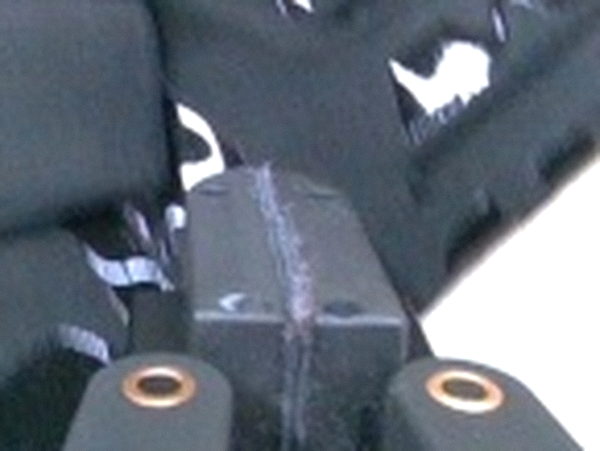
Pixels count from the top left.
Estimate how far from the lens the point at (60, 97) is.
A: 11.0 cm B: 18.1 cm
A: 11.0 cm
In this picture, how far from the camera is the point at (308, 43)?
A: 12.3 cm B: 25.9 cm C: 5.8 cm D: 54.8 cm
A: 12.3 cm
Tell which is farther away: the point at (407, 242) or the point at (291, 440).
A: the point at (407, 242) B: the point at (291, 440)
A: the point at (407, 242)
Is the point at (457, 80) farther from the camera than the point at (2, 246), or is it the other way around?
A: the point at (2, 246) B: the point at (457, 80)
B: the point at (457, 80)
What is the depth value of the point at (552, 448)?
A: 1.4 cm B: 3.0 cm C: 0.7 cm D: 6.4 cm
D: 6.4 cm
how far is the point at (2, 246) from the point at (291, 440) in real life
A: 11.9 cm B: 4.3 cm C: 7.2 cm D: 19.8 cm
B: 4.3 cm
